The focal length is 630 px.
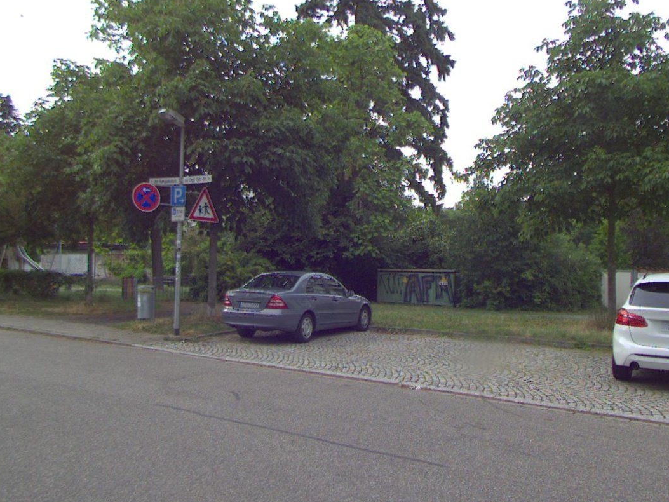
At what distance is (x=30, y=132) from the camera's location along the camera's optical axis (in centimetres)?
1684

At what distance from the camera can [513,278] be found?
2266cm

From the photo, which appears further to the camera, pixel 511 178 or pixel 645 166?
pixel 511 178

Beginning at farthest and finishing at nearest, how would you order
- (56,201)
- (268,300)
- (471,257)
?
(471,257) > (56,201) > (268,300)

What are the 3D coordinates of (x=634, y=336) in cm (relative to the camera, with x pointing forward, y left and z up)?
(885, -419, -116)

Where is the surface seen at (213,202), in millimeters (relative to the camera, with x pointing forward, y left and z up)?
(15911, 3083, 1184)

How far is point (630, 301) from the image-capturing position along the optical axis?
9006 mm

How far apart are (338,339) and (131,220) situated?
6.08 meters

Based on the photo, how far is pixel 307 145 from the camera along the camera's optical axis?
48.9ft

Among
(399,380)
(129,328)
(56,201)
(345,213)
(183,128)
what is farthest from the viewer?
(345,213)

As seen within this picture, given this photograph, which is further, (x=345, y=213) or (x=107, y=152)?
(x=345, y=213)

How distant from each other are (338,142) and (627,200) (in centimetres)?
740

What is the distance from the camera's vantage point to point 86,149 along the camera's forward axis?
15132mm

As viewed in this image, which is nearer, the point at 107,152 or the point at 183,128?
the point at 107,152

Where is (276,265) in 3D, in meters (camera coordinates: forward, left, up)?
(28.78, 2.68, -0.66)

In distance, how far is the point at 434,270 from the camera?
973 inches

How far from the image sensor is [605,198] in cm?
1389

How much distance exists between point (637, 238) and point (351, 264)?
152 feet

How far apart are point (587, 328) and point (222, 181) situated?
32.8 ft

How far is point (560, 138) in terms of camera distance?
48.5 feet

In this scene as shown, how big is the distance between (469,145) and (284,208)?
5.08 m

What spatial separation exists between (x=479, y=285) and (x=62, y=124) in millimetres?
14352

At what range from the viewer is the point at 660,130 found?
1307 centimetres
